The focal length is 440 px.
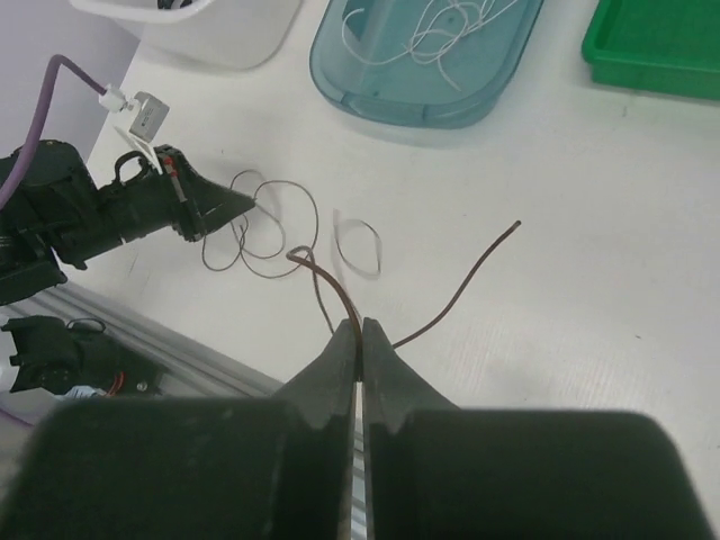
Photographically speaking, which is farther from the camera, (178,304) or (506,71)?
(178,304)

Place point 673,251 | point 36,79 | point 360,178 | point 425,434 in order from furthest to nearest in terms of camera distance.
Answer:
point 36,79 → point 360,178 → point 673,251 → point 425,434

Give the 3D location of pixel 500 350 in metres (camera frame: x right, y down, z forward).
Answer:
(0.147, 0.079, 0.464)

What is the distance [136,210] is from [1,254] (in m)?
0.120

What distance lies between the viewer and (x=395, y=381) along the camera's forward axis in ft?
0.291

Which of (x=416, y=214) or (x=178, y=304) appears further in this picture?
(x=178, y=304)

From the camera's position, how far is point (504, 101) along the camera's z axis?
20.70 inches

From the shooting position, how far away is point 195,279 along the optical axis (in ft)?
2.068

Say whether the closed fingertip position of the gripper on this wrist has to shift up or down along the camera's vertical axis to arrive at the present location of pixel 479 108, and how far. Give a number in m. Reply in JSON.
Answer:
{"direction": "up", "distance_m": 0.193}

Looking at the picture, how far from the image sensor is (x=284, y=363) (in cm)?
55.0

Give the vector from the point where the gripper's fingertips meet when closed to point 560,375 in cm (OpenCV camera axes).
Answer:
(20.2, 8.2, 28.9)

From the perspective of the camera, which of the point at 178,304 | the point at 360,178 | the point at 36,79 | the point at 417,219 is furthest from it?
the point at 36,79

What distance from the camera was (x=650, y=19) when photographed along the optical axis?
48.7 cm

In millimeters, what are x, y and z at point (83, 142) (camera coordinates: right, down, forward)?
(-525, -253, 822)

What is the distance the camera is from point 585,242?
0.458 m

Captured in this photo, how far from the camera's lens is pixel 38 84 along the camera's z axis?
742 millimetres

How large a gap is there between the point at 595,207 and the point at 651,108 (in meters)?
0.124

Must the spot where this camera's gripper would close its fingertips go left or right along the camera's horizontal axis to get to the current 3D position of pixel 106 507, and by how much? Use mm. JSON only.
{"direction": "left", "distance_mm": 16}

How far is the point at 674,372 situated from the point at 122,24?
83.6 centimetres

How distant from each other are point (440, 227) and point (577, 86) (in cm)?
22.4

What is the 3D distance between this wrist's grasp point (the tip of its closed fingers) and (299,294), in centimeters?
42.2

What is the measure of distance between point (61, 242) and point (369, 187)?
0.343 meters

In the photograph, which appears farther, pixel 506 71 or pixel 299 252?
pixel 299 252

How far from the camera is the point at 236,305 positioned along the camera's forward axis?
594 mm

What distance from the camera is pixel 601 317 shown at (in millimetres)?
437

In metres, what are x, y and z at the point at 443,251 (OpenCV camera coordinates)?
(0.096, -0.029, 0.510)

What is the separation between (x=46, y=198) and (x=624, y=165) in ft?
1.861
